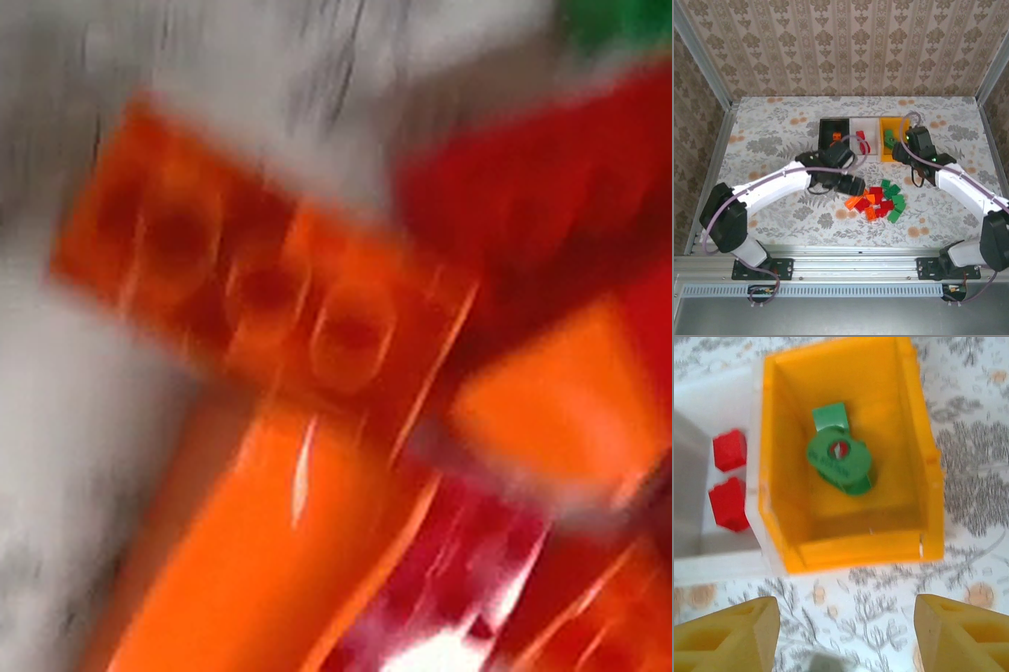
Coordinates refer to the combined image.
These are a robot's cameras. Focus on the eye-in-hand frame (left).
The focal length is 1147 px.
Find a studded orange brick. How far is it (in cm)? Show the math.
Location: (262, 280)
Edges: (86, 184), (439, 378)
Size in the image = √((439 - 86)² + (378 - 184)²) = 403 px
True size ≈ 6.4 cm
Depth = focal length · true size / size in the image = 1147 · 6.4 / 403 = 18.2 cm
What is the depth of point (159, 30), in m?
0.192
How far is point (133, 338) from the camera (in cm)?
19.6
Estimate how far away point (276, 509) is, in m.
0.173
